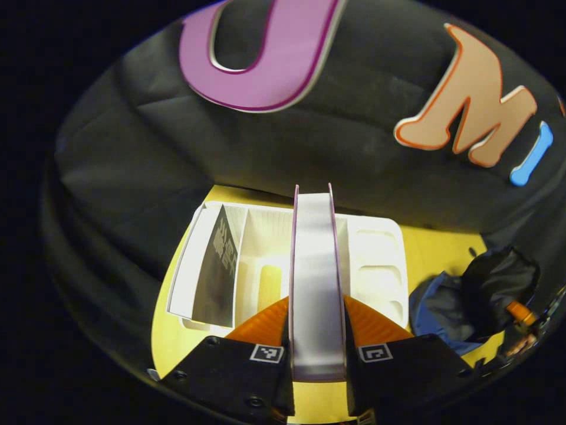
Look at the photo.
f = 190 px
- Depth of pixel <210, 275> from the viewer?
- 8.3 inches.
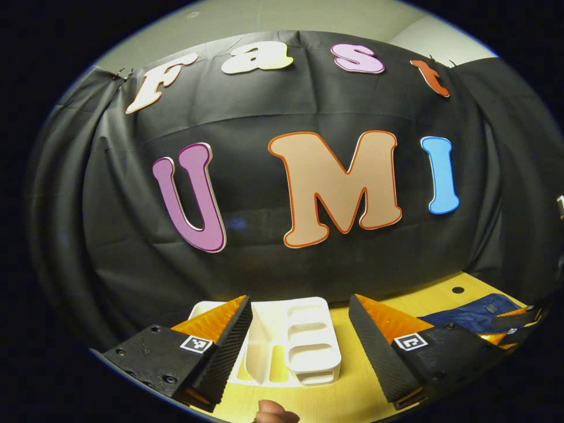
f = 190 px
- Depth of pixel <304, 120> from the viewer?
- 16.4 inches.
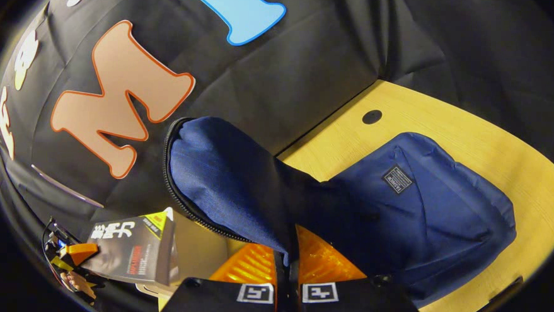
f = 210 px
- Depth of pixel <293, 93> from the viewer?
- 17.5 inches.
